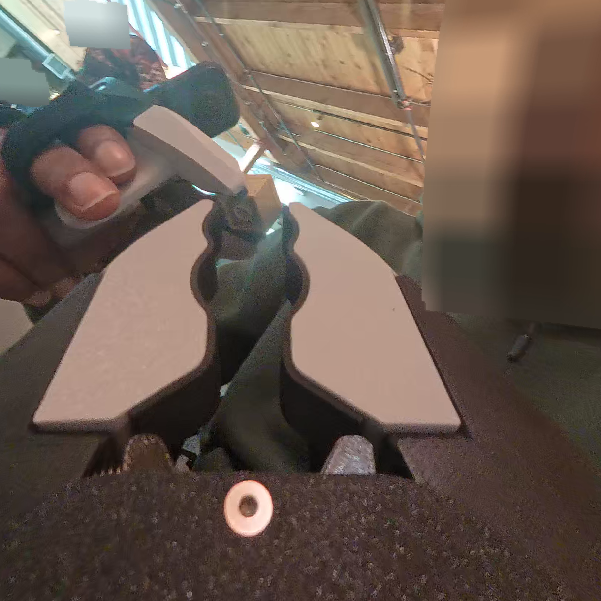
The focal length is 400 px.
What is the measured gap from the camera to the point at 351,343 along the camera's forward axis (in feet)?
0.27

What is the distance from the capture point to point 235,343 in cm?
41.4

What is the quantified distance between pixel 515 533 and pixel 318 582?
2.7cm

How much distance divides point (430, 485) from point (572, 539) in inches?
0.67

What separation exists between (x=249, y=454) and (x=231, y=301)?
0.484 ft

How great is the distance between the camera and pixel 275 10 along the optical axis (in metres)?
3.76

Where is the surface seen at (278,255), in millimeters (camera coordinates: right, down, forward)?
(-26, -51, 418)

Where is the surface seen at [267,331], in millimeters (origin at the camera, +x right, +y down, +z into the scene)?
(-34, 25, 381)

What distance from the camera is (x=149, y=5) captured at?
4133 mm

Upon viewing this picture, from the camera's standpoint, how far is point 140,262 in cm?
9.2

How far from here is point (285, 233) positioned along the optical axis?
0.11 metres

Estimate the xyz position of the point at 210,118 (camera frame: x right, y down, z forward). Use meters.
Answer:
(-0.059, -0.120, 0.238)

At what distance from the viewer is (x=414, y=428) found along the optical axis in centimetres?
6.9

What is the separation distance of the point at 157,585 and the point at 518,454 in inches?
2.07

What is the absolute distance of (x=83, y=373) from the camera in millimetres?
68

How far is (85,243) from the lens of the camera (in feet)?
0.58

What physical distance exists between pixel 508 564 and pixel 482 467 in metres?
0.01
